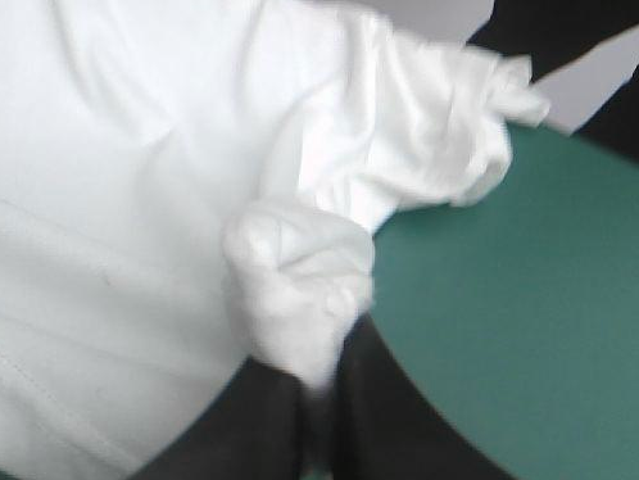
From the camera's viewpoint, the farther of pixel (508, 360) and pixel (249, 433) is pixel (508, 360).
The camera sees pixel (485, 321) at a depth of three hundred fifty-eight millimetres.
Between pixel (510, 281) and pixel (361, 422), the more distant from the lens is pixel (510, 281).
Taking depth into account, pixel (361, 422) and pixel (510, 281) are three hundred three millimetres apart.
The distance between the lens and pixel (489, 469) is seventy-three millimetres.
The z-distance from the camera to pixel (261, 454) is seventy-four millimetres.
